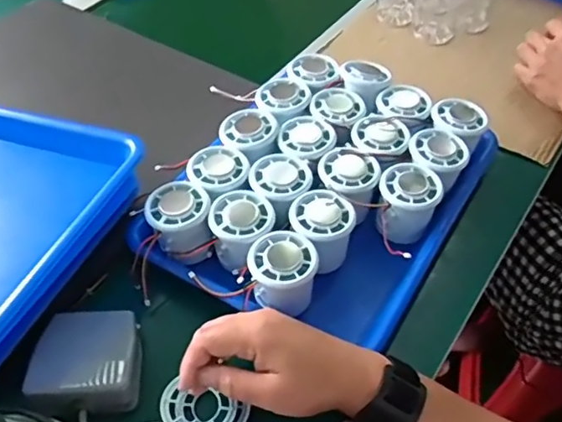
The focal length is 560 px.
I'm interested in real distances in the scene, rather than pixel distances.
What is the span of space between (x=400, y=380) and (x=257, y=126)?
0.942ft

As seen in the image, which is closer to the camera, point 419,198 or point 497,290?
point 419,198

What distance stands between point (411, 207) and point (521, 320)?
44.5 cm

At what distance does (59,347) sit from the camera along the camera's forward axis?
43.1 cm

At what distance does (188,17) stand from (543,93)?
5.091 feet

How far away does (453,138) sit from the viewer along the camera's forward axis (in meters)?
0.56

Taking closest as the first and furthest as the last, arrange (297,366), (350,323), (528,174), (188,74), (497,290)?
(297,366)
(350,323)
(528,174)
(188,74)
(497,290)

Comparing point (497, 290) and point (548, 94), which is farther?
point (497, 290)

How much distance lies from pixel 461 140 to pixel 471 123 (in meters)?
0.03

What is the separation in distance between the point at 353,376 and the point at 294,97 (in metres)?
0.32

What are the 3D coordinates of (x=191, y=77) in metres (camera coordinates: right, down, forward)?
(-0.119, -0.174, 0.769)

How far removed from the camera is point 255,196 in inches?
19.65

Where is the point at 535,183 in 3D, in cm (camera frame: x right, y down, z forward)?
(28.0, -2.9, 62.0)

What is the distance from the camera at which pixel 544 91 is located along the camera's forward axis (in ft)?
2.13

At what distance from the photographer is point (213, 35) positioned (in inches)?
79.89

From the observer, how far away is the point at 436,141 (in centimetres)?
55.0

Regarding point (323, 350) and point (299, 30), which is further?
point (299, 30)

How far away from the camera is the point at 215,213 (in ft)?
1.59

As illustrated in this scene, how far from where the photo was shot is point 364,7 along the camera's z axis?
2.663 feet

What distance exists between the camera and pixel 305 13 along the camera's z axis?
202.6 centimetres

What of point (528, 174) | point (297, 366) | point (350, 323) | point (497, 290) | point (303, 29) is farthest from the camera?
point (303, 29)

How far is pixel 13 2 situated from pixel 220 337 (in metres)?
0.69

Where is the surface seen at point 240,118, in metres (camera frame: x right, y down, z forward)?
(-0.039, -0.088, 0.562)
